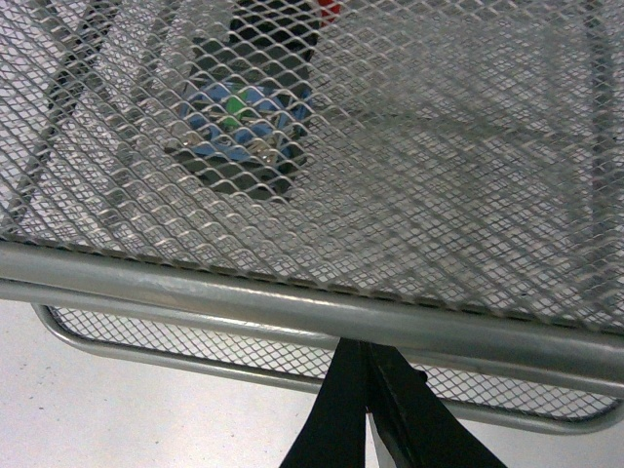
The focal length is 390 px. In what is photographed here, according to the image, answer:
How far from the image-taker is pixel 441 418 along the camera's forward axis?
66mm

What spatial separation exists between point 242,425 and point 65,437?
3.74 inches

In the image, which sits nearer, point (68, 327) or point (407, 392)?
point (407, 392)

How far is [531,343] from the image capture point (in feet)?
0.264

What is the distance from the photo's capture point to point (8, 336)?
222mm

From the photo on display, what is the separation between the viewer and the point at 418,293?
89mm

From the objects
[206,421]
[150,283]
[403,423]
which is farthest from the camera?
[206,421]

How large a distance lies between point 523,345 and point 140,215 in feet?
0.291

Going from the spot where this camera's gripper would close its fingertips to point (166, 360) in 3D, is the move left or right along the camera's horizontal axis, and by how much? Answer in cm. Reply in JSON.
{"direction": "left", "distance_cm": 8.5}

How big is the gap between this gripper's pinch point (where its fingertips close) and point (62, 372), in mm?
190

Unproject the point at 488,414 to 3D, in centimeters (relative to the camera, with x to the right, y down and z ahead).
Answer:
(7.0, 7.0, 15.3)

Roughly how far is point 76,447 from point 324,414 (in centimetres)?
19.7

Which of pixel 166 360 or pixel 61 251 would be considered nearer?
pixel 61 251

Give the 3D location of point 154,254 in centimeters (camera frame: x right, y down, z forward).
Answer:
(-4.0, 0.4, 9.7)

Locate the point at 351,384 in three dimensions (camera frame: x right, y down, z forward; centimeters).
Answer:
(0.8, 2.8, 7.5)

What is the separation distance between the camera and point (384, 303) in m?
0.087

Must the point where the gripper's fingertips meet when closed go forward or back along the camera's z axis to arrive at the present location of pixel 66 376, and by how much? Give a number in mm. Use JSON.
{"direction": "forward", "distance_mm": 111}

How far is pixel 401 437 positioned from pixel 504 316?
0.121 feet

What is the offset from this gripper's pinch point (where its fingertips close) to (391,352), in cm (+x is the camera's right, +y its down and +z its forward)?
(0.8, 0.1, -2.0)

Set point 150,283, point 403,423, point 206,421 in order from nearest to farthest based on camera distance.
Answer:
point 403,423, point 150,283, point 206,421

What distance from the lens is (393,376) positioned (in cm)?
7.6

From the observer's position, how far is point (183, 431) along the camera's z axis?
0.196 m

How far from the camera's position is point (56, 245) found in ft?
0.314

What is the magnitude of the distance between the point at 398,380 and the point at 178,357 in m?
0.157

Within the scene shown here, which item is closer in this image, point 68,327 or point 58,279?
point 58,279

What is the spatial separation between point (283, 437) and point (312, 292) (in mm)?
134

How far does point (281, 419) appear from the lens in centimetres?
19.3
